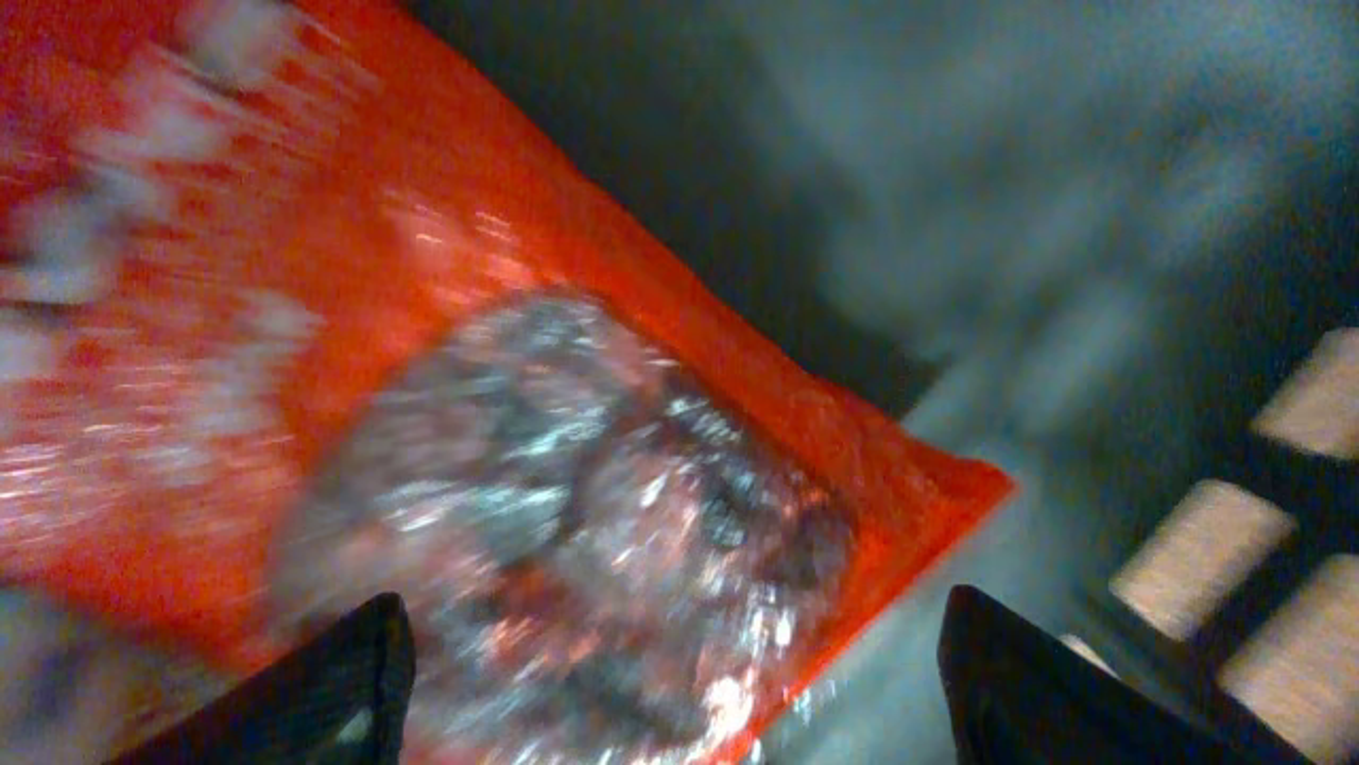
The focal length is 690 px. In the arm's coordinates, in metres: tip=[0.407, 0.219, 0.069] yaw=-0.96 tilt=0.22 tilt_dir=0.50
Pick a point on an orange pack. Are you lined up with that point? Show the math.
Orange pack: pixel (289, 200)
Spot straight below the gripper: (673, 525)
Error right in the image ≈ -0.064 m
Error up in the image ≈ 0.057 m
Image right, in the arm's axes = (cos(yaw), sin(yaw)) = (cos(-0.96), sin(-0.96)) = (0.574, -0.819)
Image up, in the arm's axes = (-sin(yaw), cos(yaw)) = (0.819, 0.574)
Move = error right × image right + error up × image up = -0.064 × (0.574, -0.819) + 0.057 × (0.819, 0.574) = (0.010, 0.085) m
New position = tip + move = (0.407, 0.219) + (0.010, 0.085) = (0.417, 0.304) m
Length of the move = √(0.010² + 0.085²) = 0.086 m
Lined up (within 0.02 m)? 0.086 ≥ 0.02, so no
